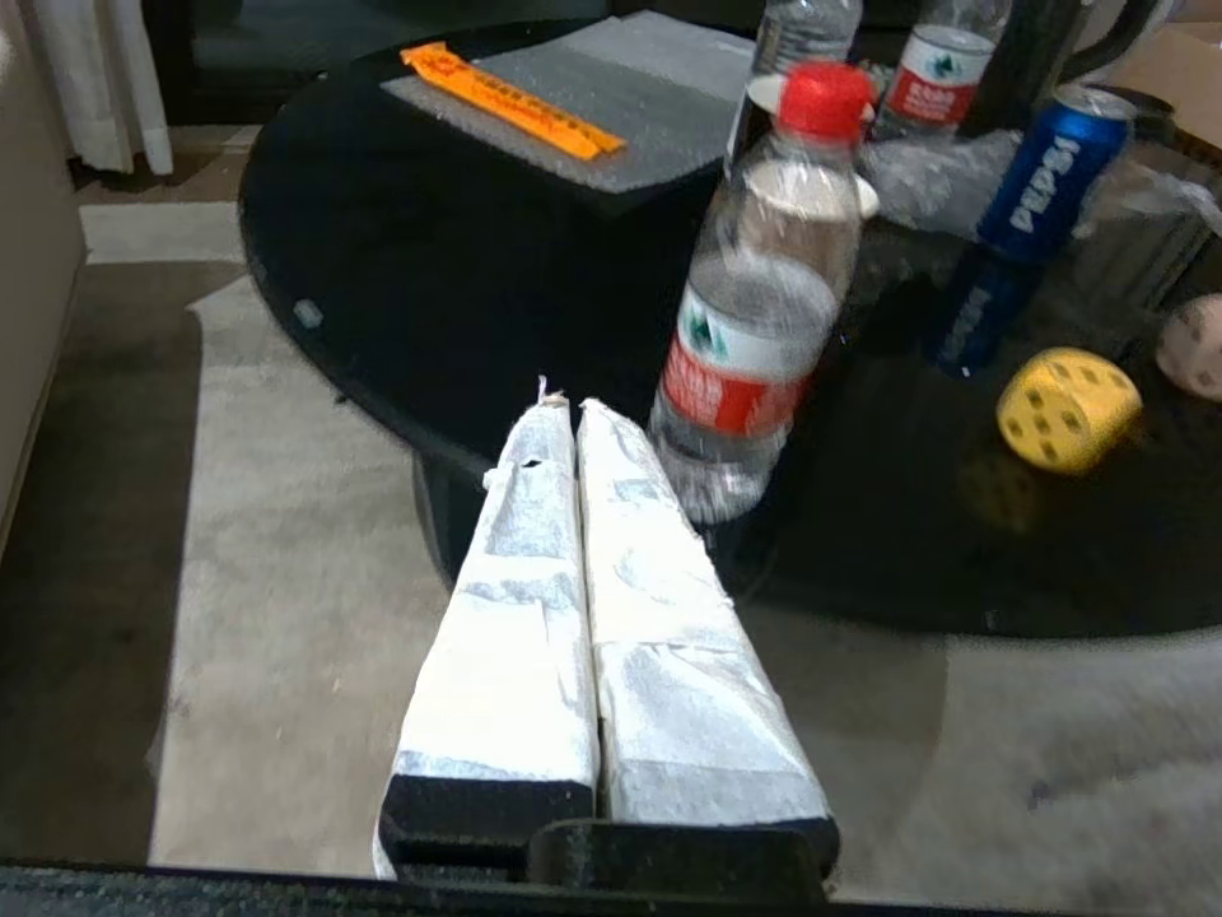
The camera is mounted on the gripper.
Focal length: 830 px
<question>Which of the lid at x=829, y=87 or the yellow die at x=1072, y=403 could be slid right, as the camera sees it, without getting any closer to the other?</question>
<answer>the yellow die</answer>
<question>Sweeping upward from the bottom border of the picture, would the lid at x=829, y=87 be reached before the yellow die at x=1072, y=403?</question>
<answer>no</answer>
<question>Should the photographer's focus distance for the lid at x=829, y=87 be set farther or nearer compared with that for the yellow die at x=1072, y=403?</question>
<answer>nearer</answer>
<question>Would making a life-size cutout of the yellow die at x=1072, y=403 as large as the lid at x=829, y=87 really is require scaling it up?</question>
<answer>no</answer>
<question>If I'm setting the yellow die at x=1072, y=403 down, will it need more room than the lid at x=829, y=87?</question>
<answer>yes</answer>
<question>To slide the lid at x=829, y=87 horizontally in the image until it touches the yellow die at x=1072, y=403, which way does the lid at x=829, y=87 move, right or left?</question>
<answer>right</answer>
